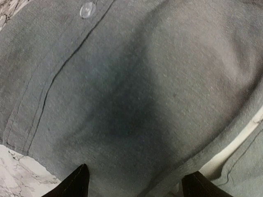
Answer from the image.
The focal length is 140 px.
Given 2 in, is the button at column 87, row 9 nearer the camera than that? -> no
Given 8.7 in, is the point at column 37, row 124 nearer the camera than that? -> yes
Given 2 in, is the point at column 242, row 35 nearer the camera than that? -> no
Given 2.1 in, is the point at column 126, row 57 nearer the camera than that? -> no
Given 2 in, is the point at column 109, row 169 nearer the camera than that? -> no
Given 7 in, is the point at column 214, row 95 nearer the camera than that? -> yes
